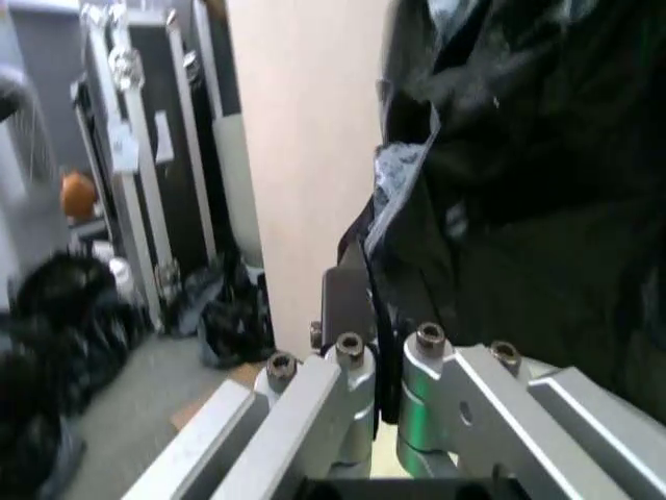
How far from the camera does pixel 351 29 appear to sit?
50.0 cm

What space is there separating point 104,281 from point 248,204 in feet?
1.70

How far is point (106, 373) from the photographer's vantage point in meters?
0.92

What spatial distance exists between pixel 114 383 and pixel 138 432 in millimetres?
230

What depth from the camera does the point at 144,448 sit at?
0.69m

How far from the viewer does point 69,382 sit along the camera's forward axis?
85.3 cm

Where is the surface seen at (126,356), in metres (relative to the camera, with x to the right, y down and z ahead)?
(-0.608, 0.238, 1.004)

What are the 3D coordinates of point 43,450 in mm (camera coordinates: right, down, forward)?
(-528, 277, 616)

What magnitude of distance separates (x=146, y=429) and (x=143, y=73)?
74.9 centimetres

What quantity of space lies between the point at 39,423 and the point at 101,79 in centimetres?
67.1

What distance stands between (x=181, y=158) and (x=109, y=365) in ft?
1.66

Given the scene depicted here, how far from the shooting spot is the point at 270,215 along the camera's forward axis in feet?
2.44

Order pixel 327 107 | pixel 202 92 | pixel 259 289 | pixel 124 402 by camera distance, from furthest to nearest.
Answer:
1. pixel 202 92
2. pixel 259 289
3. pixel 124 402
4. pixel 327 107

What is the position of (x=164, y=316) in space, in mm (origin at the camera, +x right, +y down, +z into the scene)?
(-527, 157, 1077)

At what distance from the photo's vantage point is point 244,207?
1.12 m

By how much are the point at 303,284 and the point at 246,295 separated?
438 millimetres

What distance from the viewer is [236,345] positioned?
914 millimetres

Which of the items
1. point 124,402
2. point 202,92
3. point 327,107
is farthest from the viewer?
point 202,92

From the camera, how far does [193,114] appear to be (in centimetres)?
109.9

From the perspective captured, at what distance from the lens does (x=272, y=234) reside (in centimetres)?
75.4

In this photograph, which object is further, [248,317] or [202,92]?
[202,92]

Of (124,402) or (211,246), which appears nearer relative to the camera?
(124,402)

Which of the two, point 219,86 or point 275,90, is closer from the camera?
point 275,90
